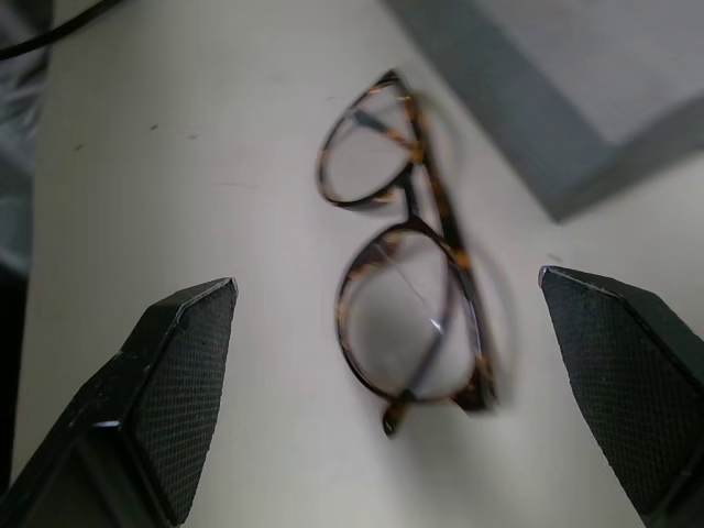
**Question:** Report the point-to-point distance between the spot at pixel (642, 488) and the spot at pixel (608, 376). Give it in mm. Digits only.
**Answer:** 18

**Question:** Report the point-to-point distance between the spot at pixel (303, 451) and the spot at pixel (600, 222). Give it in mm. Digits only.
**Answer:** 127

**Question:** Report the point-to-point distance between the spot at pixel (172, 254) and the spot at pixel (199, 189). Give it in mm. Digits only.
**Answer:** 33

